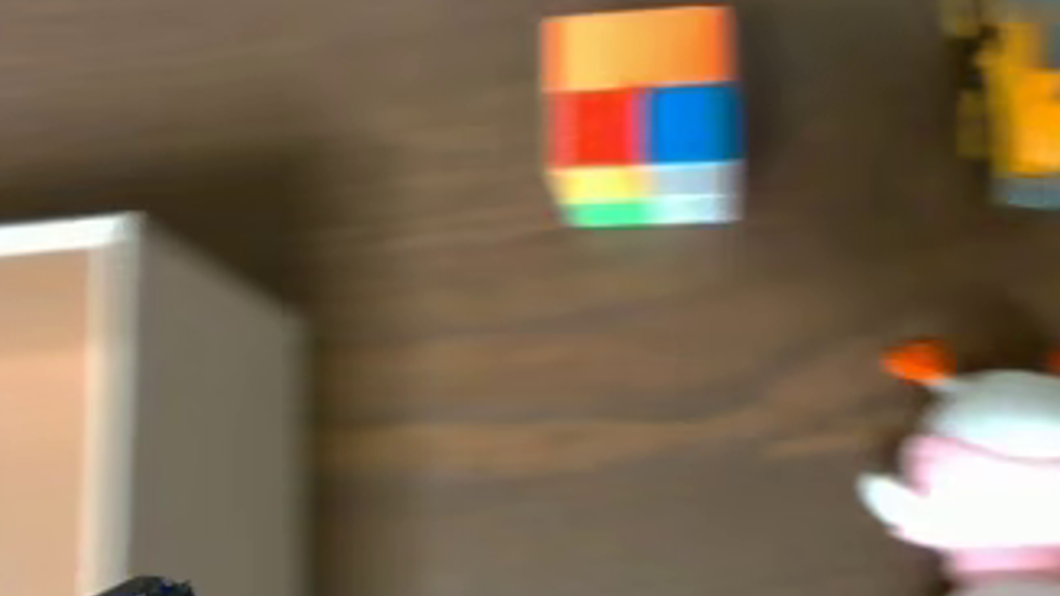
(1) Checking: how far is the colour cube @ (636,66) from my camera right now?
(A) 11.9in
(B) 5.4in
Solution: A
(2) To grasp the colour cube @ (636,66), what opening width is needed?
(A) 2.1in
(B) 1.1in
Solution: A
